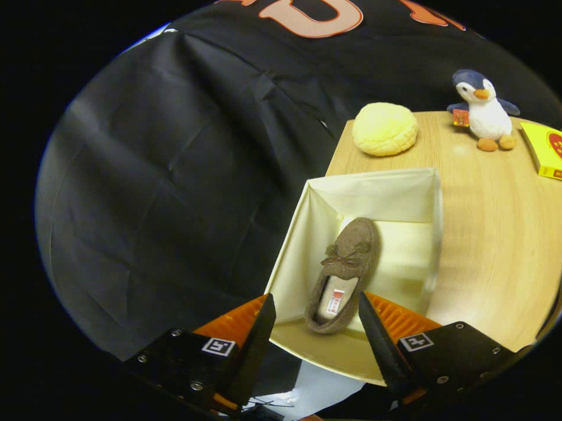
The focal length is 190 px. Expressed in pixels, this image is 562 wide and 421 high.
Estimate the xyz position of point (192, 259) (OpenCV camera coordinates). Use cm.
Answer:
(-27.5, 16.2, 52.8)

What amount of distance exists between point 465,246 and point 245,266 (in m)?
0.632

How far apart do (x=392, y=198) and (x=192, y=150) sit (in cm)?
55.3

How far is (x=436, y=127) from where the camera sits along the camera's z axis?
33.9cm

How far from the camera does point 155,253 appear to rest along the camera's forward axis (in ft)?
1.514

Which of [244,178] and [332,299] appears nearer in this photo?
[332,299]

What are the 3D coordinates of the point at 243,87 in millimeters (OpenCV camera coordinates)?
(-171, -549, 604)

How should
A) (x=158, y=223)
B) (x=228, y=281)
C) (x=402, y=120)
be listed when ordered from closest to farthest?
(x=402, y=120), (x=158, y=223), (x=228, y=281)

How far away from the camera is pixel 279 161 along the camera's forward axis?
2.662ft

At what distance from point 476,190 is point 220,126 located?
2.396 feet

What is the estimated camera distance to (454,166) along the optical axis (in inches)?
10.89

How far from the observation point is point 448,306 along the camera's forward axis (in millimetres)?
181

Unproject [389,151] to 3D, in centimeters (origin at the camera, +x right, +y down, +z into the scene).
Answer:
(24.3, -16.0, 37.7)

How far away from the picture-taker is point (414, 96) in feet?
1.430

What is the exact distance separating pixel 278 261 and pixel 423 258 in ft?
0.783

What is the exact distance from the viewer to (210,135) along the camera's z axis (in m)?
0.556

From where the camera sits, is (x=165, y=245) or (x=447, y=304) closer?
(x=447, y=304)

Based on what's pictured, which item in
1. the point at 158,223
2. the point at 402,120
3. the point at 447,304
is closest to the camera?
the point at 447,304

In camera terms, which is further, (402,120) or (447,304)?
(402,120)

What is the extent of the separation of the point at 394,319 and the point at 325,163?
896mm

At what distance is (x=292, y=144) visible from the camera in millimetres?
816

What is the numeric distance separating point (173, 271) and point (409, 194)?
614mm

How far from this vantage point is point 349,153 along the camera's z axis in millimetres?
515
